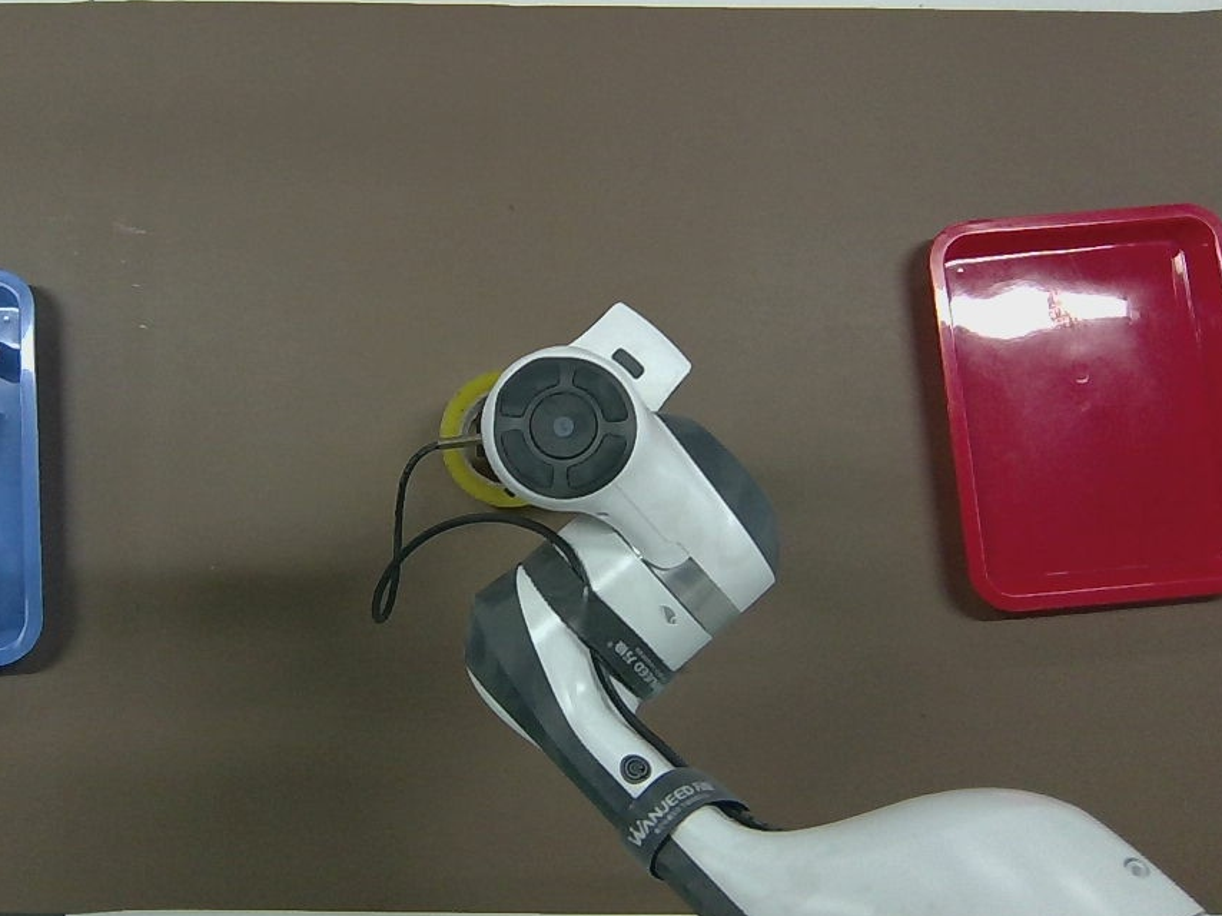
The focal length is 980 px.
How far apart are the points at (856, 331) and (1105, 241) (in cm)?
22.9
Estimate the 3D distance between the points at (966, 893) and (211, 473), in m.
0.662
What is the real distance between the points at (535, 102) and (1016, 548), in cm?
57.3
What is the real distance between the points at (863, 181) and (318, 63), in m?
0.504
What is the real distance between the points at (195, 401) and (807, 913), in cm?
64.5
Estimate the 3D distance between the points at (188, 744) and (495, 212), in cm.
53.3
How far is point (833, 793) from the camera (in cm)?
82.1
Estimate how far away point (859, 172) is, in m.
0.881
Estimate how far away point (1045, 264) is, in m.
0.869
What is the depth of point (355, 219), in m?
0.876
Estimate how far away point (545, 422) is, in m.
0.462
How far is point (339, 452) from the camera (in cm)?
85.1
